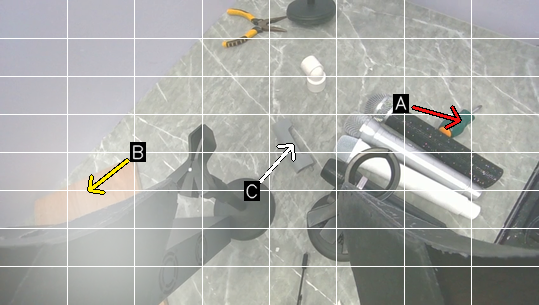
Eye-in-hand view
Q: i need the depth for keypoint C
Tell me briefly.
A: I'd say 50.2 cm.
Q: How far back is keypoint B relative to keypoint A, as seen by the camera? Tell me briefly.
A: Roughly 9.0 cm.
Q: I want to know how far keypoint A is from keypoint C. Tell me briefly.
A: Just about 28.4 cm.
